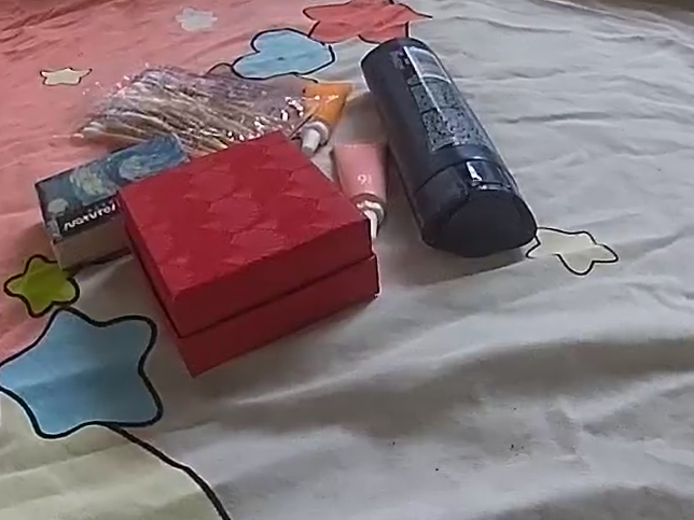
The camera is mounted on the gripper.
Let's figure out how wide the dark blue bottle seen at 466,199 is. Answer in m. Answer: 0.037 meters.
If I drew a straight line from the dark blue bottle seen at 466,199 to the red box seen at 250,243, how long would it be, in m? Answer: 0.076 meters.
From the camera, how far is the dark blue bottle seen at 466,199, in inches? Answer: 8.7 inches.
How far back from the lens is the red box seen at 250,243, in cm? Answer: 19.5 centimeters.
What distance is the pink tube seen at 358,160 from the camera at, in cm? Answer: 26.7 centimeters.
